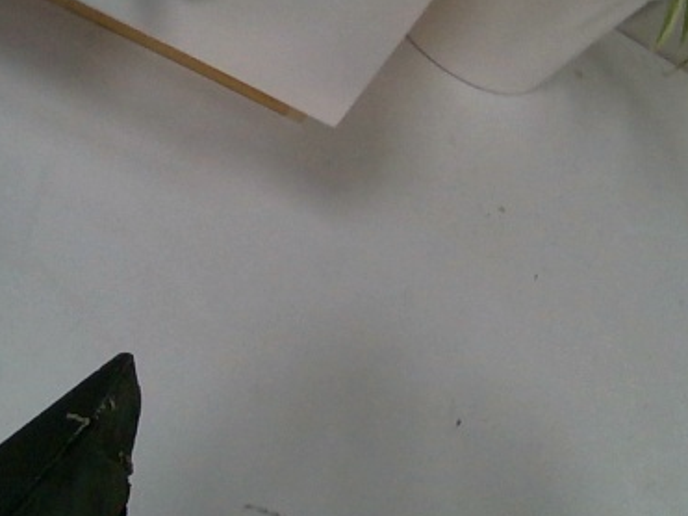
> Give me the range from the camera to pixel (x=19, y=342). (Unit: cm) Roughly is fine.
Measured from the camera, pixel (x=19, y=342) is 27 cm away.
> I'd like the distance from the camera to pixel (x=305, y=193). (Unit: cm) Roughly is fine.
Seen from the camera, pixel (x=305, y=193) lies at a depth of 37 cm.
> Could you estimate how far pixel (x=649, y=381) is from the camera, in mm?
Seen from the camera, pixel (x=649, y=381) lies at a depth of 426 mm.
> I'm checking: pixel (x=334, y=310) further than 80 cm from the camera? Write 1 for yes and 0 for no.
0
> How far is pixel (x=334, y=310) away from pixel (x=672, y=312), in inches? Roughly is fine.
distance from pixel (x=334, y=310) to pixel (x=672, y=312) is roughly 10 in
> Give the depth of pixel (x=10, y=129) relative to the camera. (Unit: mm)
Pixel (x=10, y=129) sits 312 mm from the camera.
